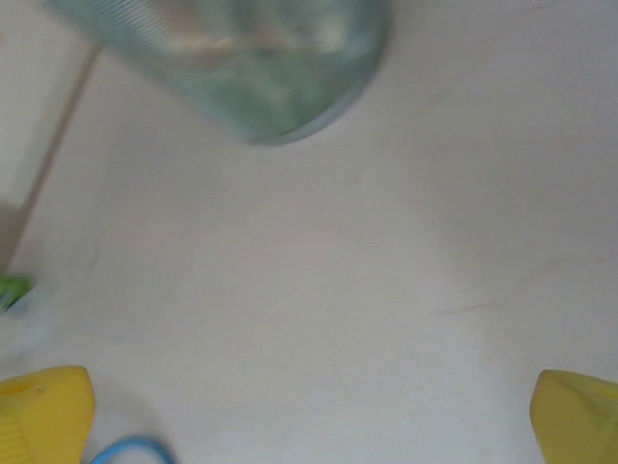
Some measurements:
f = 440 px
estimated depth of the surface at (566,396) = 8.3 cm.
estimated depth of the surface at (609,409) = 7.3 cm.
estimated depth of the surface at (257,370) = 36.9 cm.
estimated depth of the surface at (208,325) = 41.2 cm.
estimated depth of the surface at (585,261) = 27.5 cm.
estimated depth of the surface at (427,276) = 32.3 cm.
